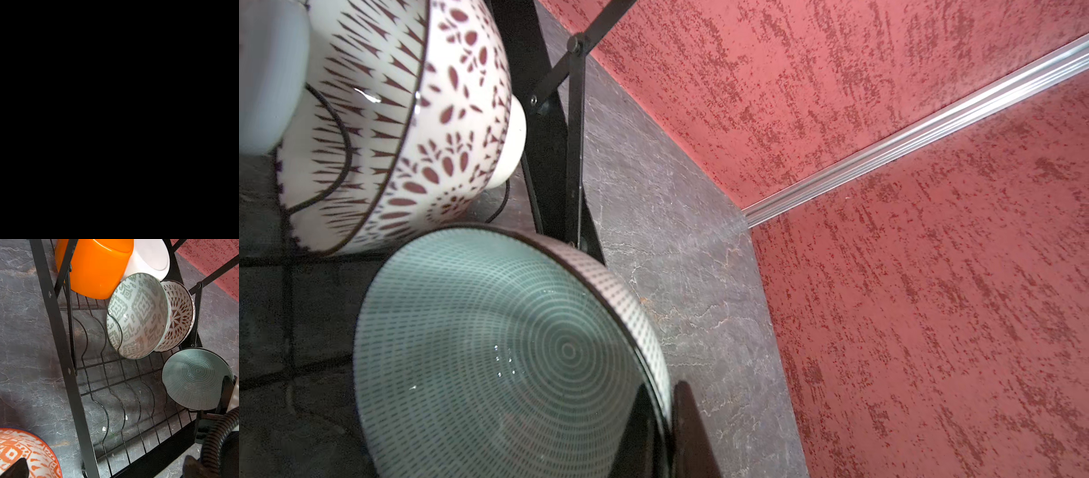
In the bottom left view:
**Sideways distance, fingertips to the grey-patterned bowl at (137, 316)?**
Best guess: 6.3 cm to the right.

**how much do i slide the jaws over and up or down so they're lined up on the orange bowl at (96, 268)**
Needs 0.9 cm to the left and 11.7 cm up to point at the orange bowl at (96, 268).

**Is the separation between the green dotted bowl at (195, 378) and the tool tip below 20 cm?**
no

**From this vantage point, how far off is the orange bowl at (96, 268)?**
21.9 cm.

**What vertical offset, in the gripper frame, lies between the grey-patterned bowl at (137, 316) and the gripper's approach axis?**
Offset is 5.2 cm up.

